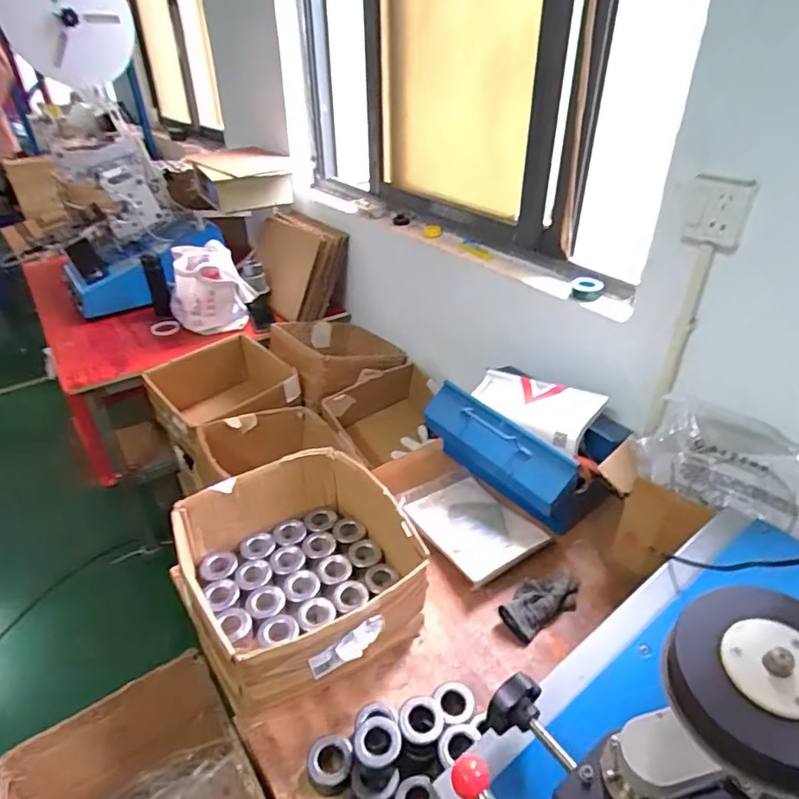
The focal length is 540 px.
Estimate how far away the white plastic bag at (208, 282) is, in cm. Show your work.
Edge pixels: (212, 240), (212, 335)
True size ≈ 29.4 cm
Size in the image = 335 - 240 = 95 px
Depth = focal length × true size / size in the image = 540 × 29.4 / 95 = 167.1 cm
